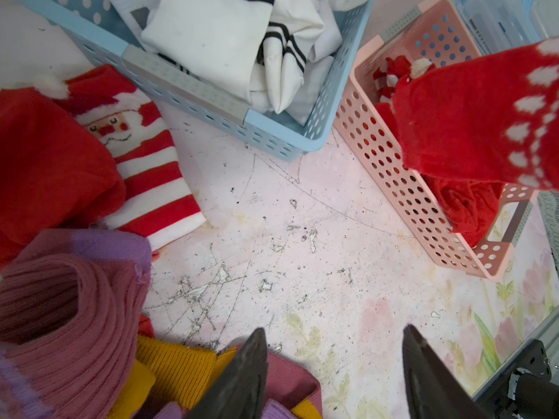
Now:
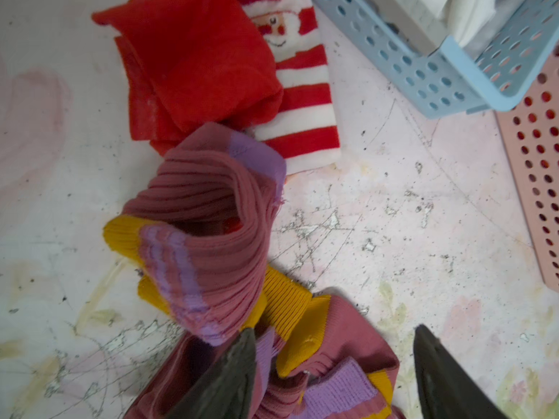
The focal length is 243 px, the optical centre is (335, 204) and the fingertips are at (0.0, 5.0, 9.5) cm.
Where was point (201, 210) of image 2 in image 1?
[56, 314]
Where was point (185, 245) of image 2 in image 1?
[7, 357]
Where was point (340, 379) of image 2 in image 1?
out of view
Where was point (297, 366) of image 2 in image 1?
out of view
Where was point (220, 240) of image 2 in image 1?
[45, 339]
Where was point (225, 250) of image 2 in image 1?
[52, 347]
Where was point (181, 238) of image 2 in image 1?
[1, 352]
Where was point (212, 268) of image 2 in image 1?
[46, 369]
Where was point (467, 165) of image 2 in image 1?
[337, 189]
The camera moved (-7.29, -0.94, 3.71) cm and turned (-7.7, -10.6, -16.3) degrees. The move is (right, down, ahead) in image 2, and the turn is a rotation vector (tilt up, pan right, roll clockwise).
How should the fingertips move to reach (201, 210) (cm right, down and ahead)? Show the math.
Same point in image 1: (56, 314)
Lens distortion: small
Without the rotation = (56, 314) rotated by (7.7, 10.6, 16.3) degrees = (137, 202)
Disparity in x = 137 - 201 = -64 px
Pixels from centre = 137 - 335 = -198 px
Depth = (focal length * move right - pixels from centre * move ahead) / disparity = (243 * (-7.29) - (-198) * 3.71) / (-64) = (-1771.47 - (-734.58)) / (-64) = -1036.89 / (-64) = 16.2 cm
Right of the camera = (x - centre x) * depth / focal length = (201 - 335) * 16.2 / 243 = -8.9 cm
Down from the camera = (y - centre y) * depth / focal length = (210 - 204) * 16.2 / 243 = 0.4 cm
Offset = (right, down, depth) - fingertips = (-8.9, 0.4, 16.2) - (0.0, 5.0, 9.5) = (-8.9, -4.6, 6.7) cm
If I closed now, would that point be between the fingertips? no
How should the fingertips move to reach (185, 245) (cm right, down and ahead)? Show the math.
Same point in image 1: (7, 357)
Lens distortion: small
Without the rotation = (7, 357) rotated by (7.7, 10.6, 16.3) degrees = (102, 223)
Disparity in x = 102 - 185 = -83 px
Pixels from centre = 102 - 335 = -233 px
Depth = (focal length * move right - pixels from centre * move ahead) / disparity = (243 * (-7.29) - (-233) * 3.71) / (-83) = (-1771.47 - (-864.43)) / (-83) = -907.04 / (-83) = 10.9 cm
Right of the camera = (x - centre x) * depth / focal length = (185 - 335) * 10.9 / 243 = -6.7 cm
Down from the camera = (y - centre y) * depth / focal length = (245 - 204) * 10.9 / 243 = 1.8 cm
Offset = (right, down, depth) - fingertips = (-6.7, 1.8, 10.9) - (0.0, 5.0, 9.5) = (-6.7, -3.2, 1.4) cm
If I closed now, would that point be between the fingertips? no
